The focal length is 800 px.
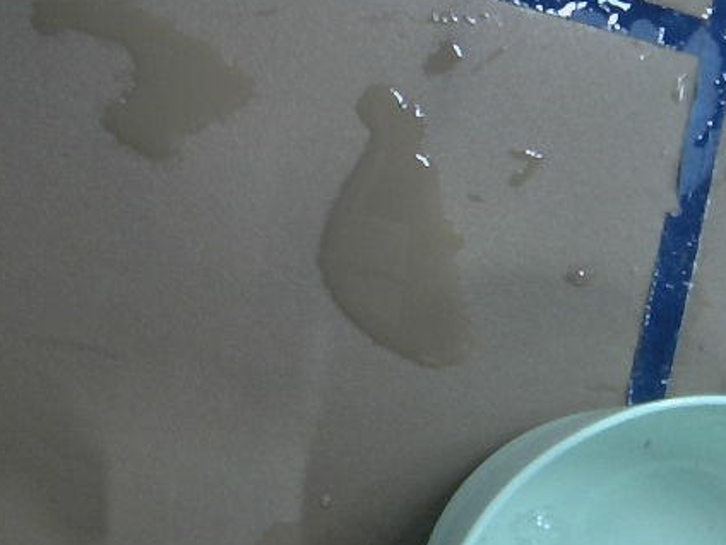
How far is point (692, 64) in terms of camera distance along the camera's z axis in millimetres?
208

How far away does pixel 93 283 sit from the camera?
18.2 cm

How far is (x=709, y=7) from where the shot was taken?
0.686 feet

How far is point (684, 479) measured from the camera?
194 millimetres

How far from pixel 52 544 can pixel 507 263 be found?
0.127m

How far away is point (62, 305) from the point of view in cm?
18.0

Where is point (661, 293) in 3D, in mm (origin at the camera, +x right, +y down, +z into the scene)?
(75, 5, 207)

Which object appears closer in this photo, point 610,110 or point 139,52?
point 139,52

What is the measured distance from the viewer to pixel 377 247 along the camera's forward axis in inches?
7.62

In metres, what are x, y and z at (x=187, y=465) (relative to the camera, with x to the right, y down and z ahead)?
(-0.041, 0.045, 0.186)

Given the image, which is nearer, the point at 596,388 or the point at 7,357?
the point at 7,357

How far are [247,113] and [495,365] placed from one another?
86 mm

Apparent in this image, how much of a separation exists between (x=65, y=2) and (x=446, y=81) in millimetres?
92

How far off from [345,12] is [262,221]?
55 millimetres

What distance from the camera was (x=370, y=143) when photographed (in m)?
0.193

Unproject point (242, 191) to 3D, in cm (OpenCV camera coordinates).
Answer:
(-2.9, -1.9, 18.8)

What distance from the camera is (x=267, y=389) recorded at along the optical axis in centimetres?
18.9

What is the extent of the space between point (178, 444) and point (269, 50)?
0.096m

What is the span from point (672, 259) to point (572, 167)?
0.035 meters

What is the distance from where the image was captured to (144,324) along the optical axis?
7.23 inches

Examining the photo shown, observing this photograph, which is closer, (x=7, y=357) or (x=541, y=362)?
(x=7, y=357)
